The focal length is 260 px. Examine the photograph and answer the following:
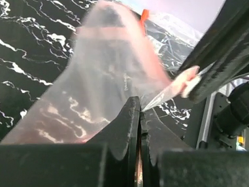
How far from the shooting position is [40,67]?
52.0cm

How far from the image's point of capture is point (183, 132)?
1.812 feet

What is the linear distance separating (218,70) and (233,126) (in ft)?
1.521

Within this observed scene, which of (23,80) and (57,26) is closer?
(23,80)

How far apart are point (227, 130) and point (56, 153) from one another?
585mm

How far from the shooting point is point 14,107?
45.3 cm

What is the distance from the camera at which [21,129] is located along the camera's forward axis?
436mm

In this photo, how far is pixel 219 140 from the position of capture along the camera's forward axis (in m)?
0.559

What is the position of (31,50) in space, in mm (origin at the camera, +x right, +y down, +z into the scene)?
(-193, -91, 535)

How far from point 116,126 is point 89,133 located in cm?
39.5

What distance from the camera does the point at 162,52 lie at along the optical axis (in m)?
0.669

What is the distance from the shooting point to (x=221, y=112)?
574 millimetres

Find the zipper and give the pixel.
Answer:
(111, 35)

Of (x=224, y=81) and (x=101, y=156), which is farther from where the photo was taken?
(x=224, y=81)

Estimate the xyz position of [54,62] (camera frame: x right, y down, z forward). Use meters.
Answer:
(-0.144, -0.064, 0.537)

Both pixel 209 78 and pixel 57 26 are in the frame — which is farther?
pixel 57 26

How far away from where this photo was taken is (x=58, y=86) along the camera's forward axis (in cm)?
50.8
